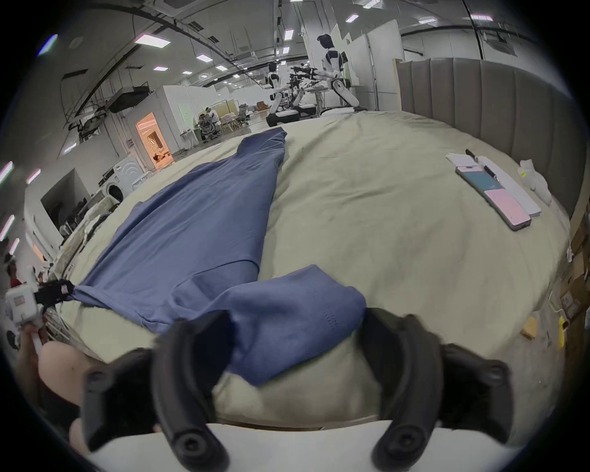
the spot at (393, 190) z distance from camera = 21.2cm
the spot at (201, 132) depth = 536.3cm
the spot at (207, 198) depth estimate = 30.0cm
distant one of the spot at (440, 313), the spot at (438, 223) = the spot at (438, 223)
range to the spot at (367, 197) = 21.1cm
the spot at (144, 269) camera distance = 20.0cm
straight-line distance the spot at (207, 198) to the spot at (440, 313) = 36.7cm
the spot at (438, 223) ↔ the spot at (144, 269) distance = 39.8cm
